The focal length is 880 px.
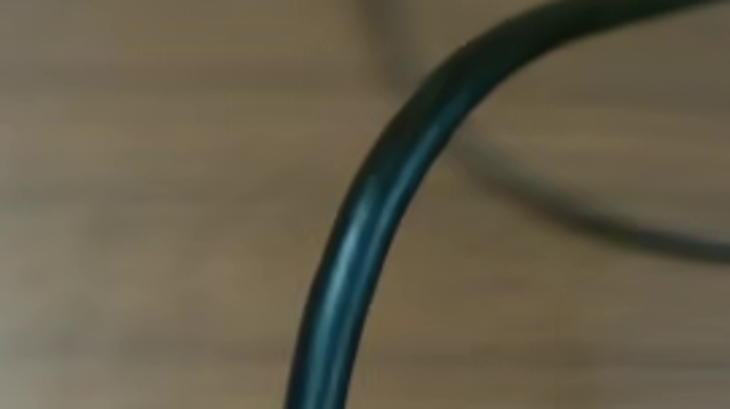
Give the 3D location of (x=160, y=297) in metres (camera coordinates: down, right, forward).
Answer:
(0.029, -0.065, 0.270)

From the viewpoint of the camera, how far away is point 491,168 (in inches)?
12.23

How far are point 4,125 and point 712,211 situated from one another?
247 mm

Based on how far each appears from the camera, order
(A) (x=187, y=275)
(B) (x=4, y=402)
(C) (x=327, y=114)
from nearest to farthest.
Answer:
(B) (x=4, y=402) < (A) (x=187, y=275) < (C) (x=327, y=114)

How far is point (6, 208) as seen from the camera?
274mm

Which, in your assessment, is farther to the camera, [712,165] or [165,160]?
[712,165]

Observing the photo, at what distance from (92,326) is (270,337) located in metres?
0.055

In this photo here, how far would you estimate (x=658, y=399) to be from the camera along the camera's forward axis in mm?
284

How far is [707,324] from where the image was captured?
29.9cm

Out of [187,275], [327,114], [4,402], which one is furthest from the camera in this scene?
[327,114]

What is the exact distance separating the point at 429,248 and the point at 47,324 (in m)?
0.125

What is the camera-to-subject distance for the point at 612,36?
34.5 centimetres

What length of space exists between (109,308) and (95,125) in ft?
0.215

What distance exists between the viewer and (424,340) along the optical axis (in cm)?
27.9

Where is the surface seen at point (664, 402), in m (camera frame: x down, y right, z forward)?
(0.064, 0.096, 0.284)

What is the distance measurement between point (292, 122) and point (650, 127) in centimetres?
13.1

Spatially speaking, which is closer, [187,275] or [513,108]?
[187,275]

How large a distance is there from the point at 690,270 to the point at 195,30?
19.2 cm

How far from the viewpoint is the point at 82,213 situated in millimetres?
277

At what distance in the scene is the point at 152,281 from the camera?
271 mm

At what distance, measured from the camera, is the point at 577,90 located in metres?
0.332

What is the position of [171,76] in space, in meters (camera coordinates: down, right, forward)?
(-0.044, -0.068, 0.305)
